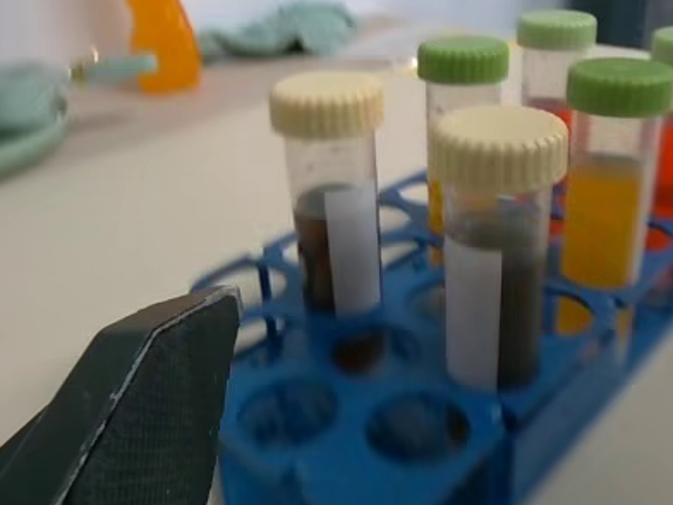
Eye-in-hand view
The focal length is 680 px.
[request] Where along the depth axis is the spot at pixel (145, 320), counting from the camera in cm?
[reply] 8.2
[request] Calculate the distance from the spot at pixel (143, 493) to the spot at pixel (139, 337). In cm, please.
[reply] 1.6
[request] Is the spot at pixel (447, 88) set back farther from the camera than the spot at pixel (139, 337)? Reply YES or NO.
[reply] YES.
